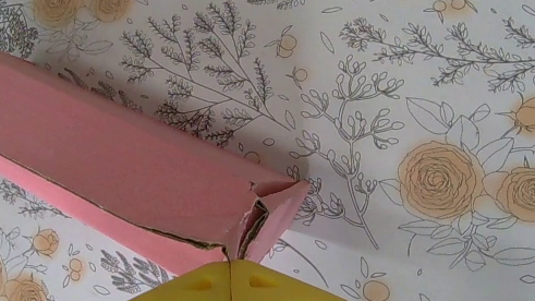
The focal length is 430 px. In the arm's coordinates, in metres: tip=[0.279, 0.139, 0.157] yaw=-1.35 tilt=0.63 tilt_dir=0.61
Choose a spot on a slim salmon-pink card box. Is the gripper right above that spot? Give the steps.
Slim salmon-pink card box: at (183, 202)
Going straight down, the gripper lands at: (298, 221)
Error right in the picture ≈ -0.016 m
Error up in the picture ≈ 0.017 m
Picture right, in the arm's axes = (cos(yaw), sin(yaw)) = (cos(-1.35), sin(-1.35)) = (0.219, -0.976)
Picture up, in the arm's axes = (-sin(yaw), cos(yaw)) = (0.976, 0.219)
Move = error right × picture right + error up × picture up = -0.016 × (0.219, -0.976) + 0.017 × (0.976, 0.219) = (0.013, 0.019) m
New position = tip + move = (0.279, 0.139) + (0.013, 0.019) = (0.292, 0.158) m
Distance to move = √(0.013² + 0.019²) = 0.023 m
Lined up (within 0.02 m)? 0.023 ≥ 0.02, so no
